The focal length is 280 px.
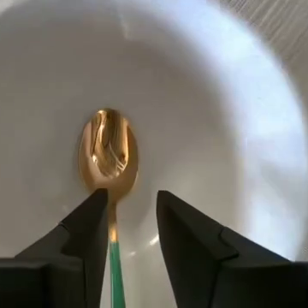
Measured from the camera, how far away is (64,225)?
0.070 meters

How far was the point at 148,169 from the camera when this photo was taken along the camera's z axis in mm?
176

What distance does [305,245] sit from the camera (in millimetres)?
208

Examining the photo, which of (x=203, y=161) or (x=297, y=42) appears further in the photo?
(x=297, y=42)

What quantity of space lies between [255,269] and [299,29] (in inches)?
8.19

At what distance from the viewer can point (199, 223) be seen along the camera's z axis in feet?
0.260

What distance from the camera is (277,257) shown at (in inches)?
2.57

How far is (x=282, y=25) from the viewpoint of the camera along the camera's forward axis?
20.8 cm

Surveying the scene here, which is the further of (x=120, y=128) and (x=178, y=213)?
(x=120, y=128)

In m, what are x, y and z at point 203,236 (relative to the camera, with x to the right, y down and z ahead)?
(0.012, 0.021, 0.072)

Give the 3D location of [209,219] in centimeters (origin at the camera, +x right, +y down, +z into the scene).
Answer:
(1.6, 1.9, 8.3)

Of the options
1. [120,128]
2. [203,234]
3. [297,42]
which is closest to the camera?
[203,234]

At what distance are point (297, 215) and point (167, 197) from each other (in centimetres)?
14.4

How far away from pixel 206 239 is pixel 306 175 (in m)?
0.163

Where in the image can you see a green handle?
[116,278]

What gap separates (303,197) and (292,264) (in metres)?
0.183

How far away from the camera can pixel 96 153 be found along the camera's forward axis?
156 millimetres

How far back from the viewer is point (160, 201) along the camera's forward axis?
103 millimetres
